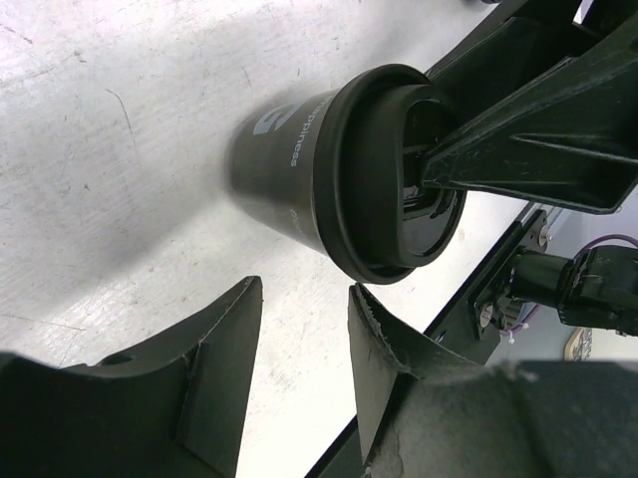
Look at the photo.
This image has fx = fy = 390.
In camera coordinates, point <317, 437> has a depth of 31.2 cm.
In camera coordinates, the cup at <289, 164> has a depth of 15.3 cm.
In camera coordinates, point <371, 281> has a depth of 15.4 cm.
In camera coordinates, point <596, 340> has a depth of 85.3 cm.
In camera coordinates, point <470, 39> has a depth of 17.8 cm.
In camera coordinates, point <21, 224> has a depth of 15.8 cm.
